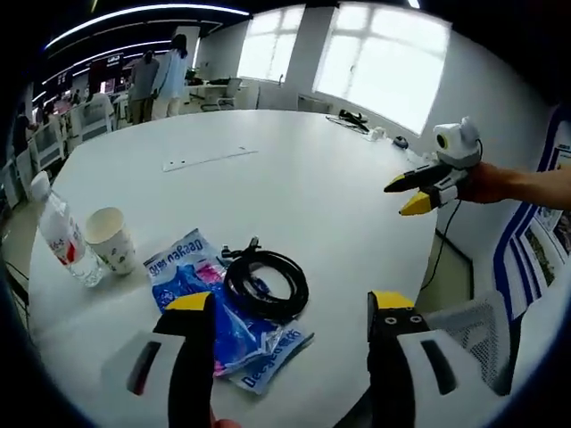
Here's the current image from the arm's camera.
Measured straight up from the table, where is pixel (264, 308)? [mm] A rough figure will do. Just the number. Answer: 20
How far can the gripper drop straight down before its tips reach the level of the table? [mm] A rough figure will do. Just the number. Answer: 116
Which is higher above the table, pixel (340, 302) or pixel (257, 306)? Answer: pixel (257, 306)
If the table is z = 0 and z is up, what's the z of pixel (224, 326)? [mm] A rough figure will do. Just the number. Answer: 34
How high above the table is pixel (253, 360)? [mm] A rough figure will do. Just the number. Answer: 36
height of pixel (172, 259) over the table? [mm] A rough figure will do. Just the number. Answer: 18
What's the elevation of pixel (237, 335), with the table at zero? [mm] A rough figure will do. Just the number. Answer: 36
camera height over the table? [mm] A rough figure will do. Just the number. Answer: 232
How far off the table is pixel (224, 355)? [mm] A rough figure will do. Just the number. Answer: 28
